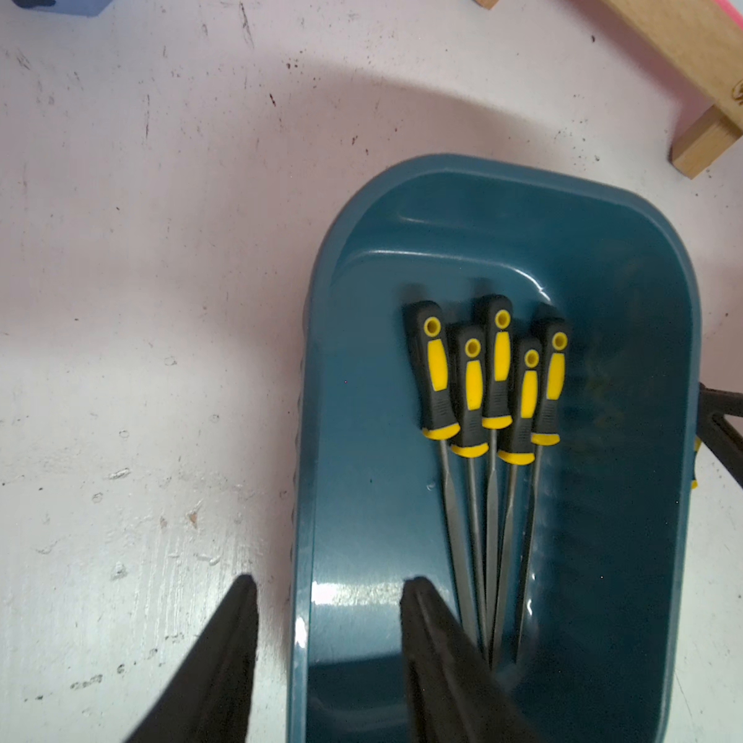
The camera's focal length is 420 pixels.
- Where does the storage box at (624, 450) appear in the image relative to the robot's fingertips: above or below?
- Above.
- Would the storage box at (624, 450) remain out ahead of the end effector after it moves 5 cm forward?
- Yes.
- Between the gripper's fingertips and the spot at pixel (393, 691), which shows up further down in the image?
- The spot at pixel (393, 691).
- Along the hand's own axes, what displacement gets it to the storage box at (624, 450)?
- Right by 135 mm, down by 29 mm, forward by 90 mm.
